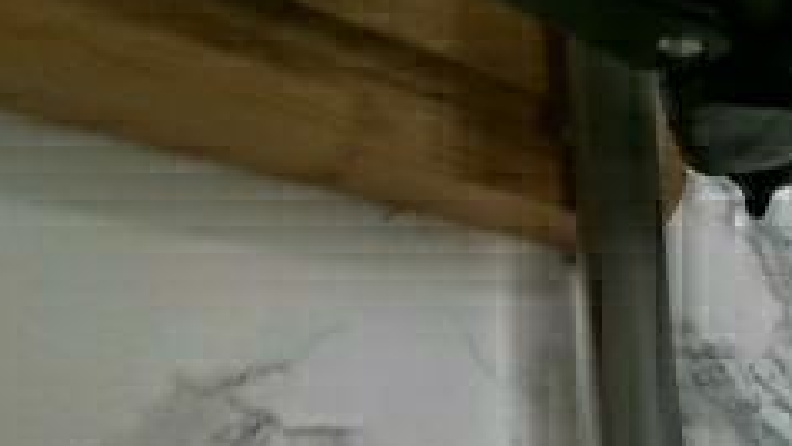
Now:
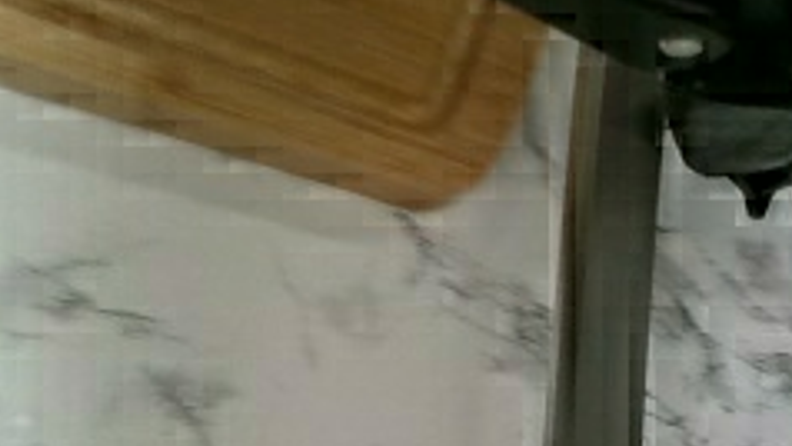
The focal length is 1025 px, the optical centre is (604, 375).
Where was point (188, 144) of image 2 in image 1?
[349, 196]
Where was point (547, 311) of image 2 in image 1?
[714, 348]
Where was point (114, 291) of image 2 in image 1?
[301, 402]
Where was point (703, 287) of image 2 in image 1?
out of view
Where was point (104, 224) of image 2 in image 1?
[275, 314]
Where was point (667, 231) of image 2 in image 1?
out of view
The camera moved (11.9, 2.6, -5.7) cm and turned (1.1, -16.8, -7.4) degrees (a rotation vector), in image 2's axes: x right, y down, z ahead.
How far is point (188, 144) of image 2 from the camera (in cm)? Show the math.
In image 1: (349, 196)
Lens distortion: small
With the camera's turn undone = (349, 196) rotated by (-1.1, 16.8, 7.4) degrees = (677, 209)
Shift in x = 677 - 188 = 489 px
Pixels from centre = 677 - 604 = 73 px
Depth = (focal length * move right - pixels from centre * move ahead) / shift = (1025 * 11.9 - 73 * (-5.7)) / 489 = (12197.5 - (-416.1)) / 489 = 12613.6 / 489 = 25.8 cm
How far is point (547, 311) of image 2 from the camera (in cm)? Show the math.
In image 1: (714, 348)
Lens distortion: small
With the camera's turn undone = (714, 348) rotated by (-1.1, 16.8, 7.4) degrees = (1038, 403)
Shift in x = 1038 - 547 = 491 px
Pixels from centre = 1038 - 604 = 434 px
Depth = (focal length * move right - pixels from centre * move ahead) / shift = (1025 * 11.9 - 434 * (-5.7)) / 491 = (12197.5 - (-2473.8)) / 491 = 14671.3 / 491 = 29.9 cm
